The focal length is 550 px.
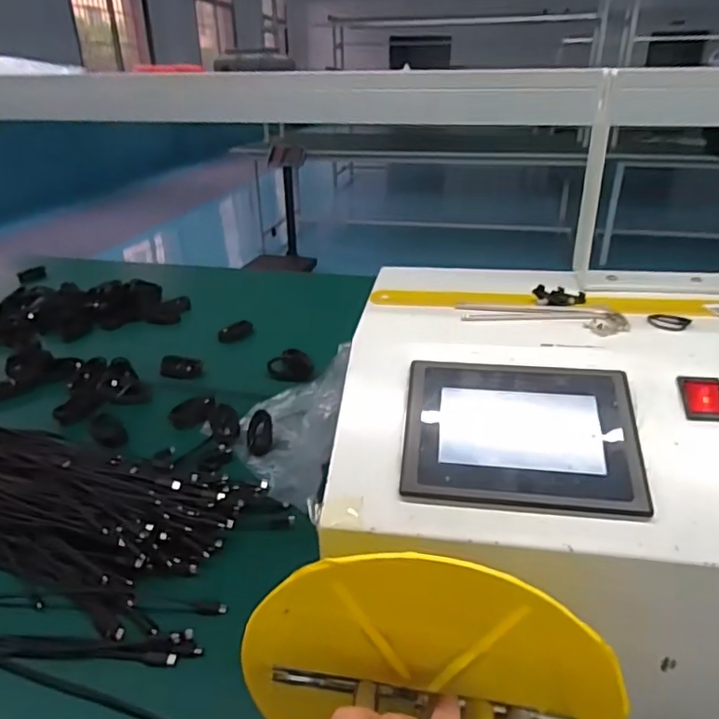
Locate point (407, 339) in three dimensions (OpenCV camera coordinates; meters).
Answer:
(0.034, -0.014, 0.395)

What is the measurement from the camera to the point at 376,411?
362 millimetres

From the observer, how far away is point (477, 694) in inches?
11.41

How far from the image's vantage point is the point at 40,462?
2.162ft

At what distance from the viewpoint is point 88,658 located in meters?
0.487

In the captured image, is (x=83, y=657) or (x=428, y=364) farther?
(x=83, y=657)

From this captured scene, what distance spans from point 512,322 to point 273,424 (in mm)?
443

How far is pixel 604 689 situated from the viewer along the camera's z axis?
27.0 cm

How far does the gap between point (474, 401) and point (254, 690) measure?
215 millimetres

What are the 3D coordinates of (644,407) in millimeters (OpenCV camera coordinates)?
(179, 30, 347)

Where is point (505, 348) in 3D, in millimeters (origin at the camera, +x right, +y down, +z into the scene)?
(102, -7, 388)

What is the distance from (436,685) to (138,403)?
67.7cm

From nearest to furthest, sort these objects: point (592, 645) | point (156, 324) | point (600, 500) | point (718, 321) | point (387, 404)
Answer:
1. point (592, 645)
2. point (600, 500)
3. point (387, 404)
4. point (718, 321)
5. point (156, 324)

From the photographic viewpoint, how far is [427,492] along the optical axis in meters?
0.325

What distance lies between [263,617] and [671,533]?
22.4cm

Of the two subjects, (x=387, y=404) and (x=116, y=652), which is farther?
(x=116, y=652)

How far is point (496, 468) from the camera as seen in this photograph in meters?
0.327

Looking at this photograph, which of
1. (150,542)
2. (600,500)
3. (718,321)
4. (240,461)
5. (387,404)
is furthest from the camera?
(240,461)

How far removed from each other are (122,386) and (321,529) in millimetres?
644

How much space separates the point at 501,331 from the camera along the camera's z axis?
40.5cm

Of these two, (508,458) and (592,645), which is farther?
(508,458)

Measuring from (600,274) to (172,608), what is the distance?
1.662 feet

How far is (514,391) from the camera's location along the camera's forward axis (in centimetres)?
35.8
